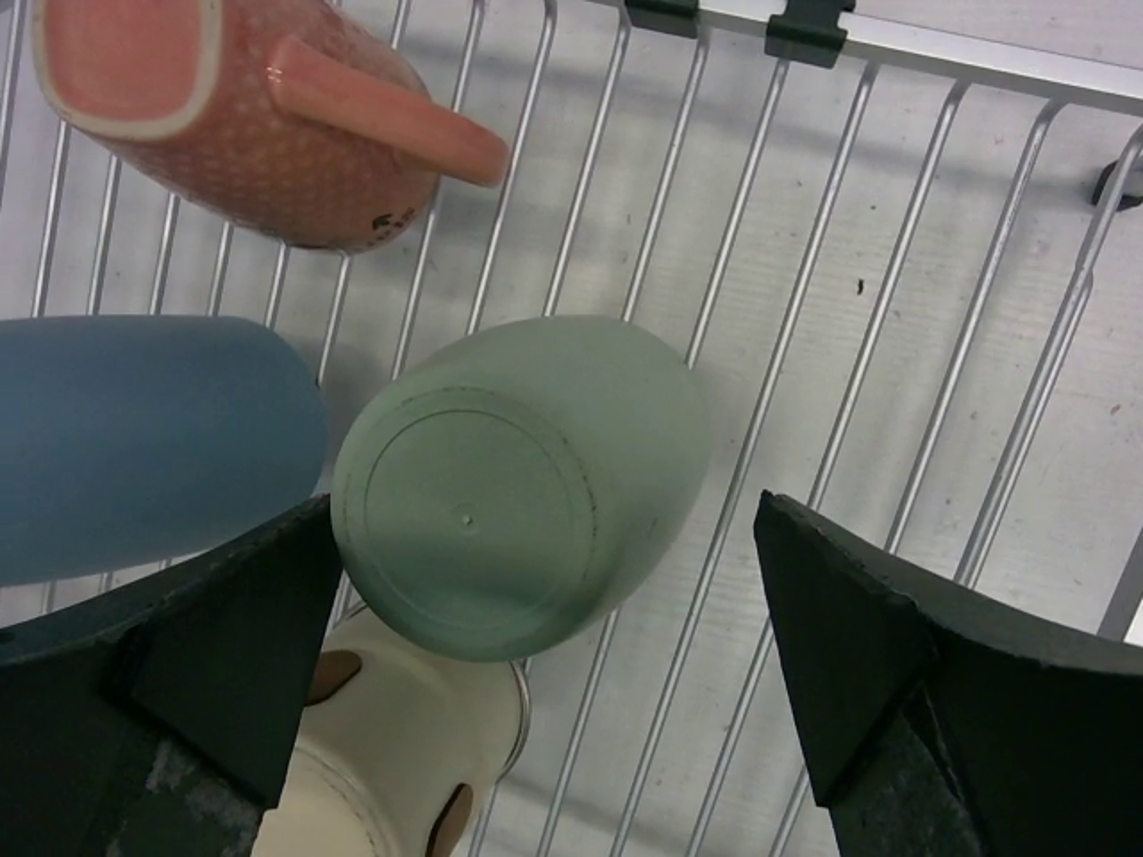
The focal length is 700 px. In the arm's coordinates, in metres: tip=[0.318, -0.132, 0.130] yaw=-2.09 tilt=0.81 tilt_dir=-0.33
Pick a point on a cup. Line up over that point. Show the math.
Cup: at (263, 108)
Spot straight below the gripper: (544, 548)
Error right in the image ≈ -0.061 m
Error up in the image ≈ 0.094 m
Image right, in the arm's axes = (cos(yaw), sin(yaw)) = (cos(-2.09), sin(-2.09)) = (-0.496, -0.868)
Image up, in the arm's axes = (-sin(yaw), cos(yaw)) = (0.868, -0.496)
Move = error right * image right + error up * image up = -0.061 * (-0.496, -0.868) + 0.094 * (0.868, -0.496) = (0.112, 0.006) m
Target = tip + move = (0.318, -0.132) + (0.112, 0.006) = (0.430, -0.126) m
Distance to move = sqrt(0.112^2 + 0.006^2) = 0.112 m
Lined up before moving (within 0.02 m)? 0.112 >= 0.02, so no
